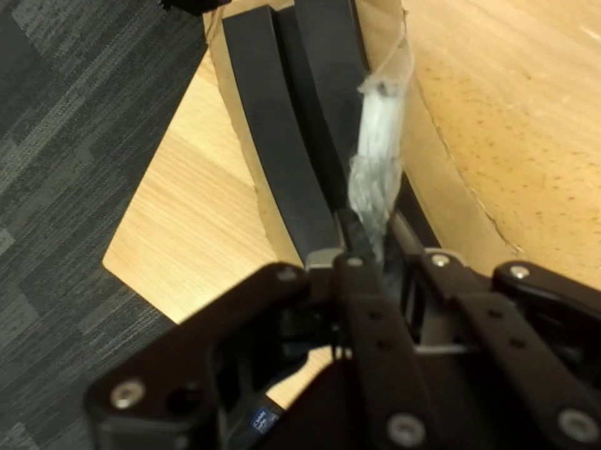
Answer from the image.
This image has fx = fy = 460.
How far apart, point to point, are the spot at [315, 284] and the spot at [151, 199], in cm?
25.2
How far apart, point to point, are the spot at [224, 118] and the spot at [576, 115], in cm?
21.7
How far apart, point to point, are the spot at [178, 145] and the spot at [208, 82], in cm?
5.1
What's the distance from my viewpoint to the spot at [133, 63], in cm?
124.4
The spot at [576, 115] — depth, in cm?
25.6
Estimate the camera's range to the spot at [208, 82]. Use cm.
31.7
